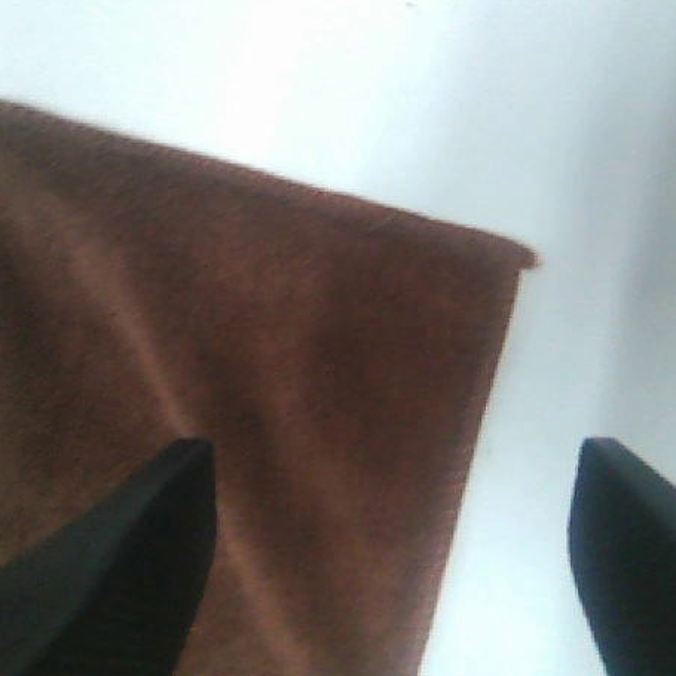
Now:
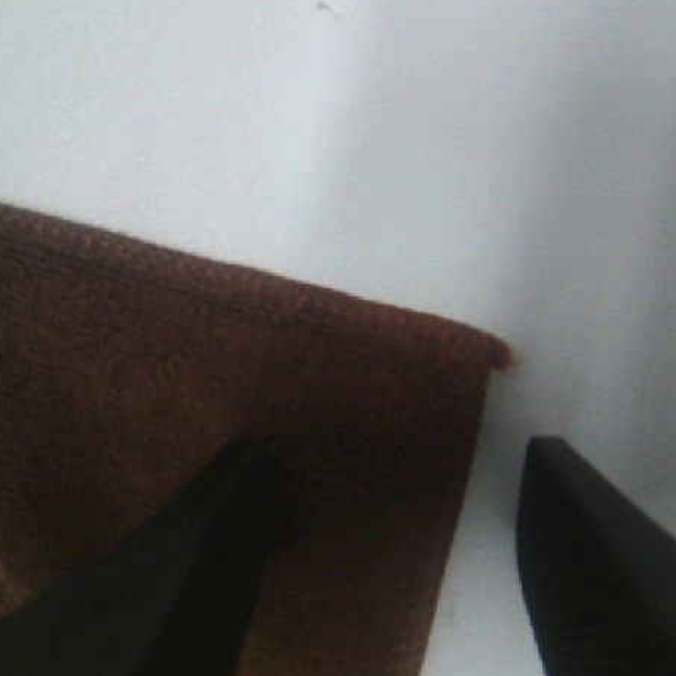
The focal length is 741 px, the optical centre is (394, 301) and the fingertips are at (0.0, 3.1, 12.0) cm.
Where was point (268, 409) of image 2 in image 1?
[360, 297]
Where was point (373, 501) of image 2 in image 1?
[435, 366]
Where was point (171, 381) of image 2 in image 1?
[295, 275]
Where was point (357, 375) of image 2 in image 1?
[425, 272]
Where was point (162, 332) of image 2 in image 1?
[290, 239]
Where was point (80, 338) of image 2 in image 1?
[233, 243]
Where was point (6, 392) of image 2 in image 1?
[183, 282]
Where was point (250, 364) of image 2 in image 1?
[349, 264]
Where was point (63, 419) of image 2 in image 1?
[220, 302]
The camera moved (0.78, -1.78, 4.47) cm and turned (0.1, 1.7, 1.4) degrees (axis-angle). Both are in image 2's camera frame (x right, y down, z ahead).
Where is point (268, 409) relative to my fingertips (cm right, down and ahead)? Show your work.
In image 1: (360, 297)
Lens distortion: small
Without the rotation = (360, 297) rotated by (-0.1, -1.7, -1.4) degrees = (338, 299)
Shift in y = 299 − 409 = -110 px
Pixels from centre = 299 − 301 = -2 px
Depth = (focal length × move down − pixels from centre × move ahead) ÷ shift = (741 × (-1.78) − (-2) × 4.47) ÷ (-110) = (-1318.98 − (-8.94)) ÷ (-110) = -1310.04 ÷ (-110) = 11.9 cm
Right of the camera = (x − centre x) × depth ÷ focal length = (268 − 394) × 11.9 ÷ 741 = -2.0 cm
Down from the camera = (y − centre y) × depth ÷ focal length = (409 − 301) × 11.9 ÷ 741 = 1.7 cm
Offset = (right, down, depth) − fingertips = (-2.0, 1.7, 11.9) − (0.0, 3.1, 12.0) = (-2.0, -1.4, -0.1) cm
If I closed now, would that point be between the fingertips? maybe
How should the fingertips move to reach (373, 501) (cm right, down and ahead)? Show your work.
In image 1: (435, 366)
Lens distortion: small
Without the rotation = (435, 366) rotated by (-0.1, -1.7, -1.4) degrees = (415, 366)
Shift in y = 366 − 501 = -135 px
Pixels from centre = 366 − 301 = 65 px
Depth = (focal length × move down − pixels from centre × move ahead) ÷ shift = (741 × (-1.78) − 65 × 4.47) ÷ (-135) = (-1318.98 − 290.55) ÷ (-135) = -1609.53 ÷ (-135) = 11.9 cm
Right of the camera = (x − centre x) × depth ÷ focal length = (373 − 394) × 11.9 ÷ 741 = -0.3 cm
Down from the camera = (y − centre y) × depth ÷ focal length = (501 − 301) × 11.9 ÷ 741 = 3.2 cm
Offset = (right, down, depth) − fingertips = (-0.3, 3.2, 11.9) − (0.0, 3.1, 12.0) = (-0.3, 0.1, -0.1) cm
If I closed now, would that point be between the fingertips? yes
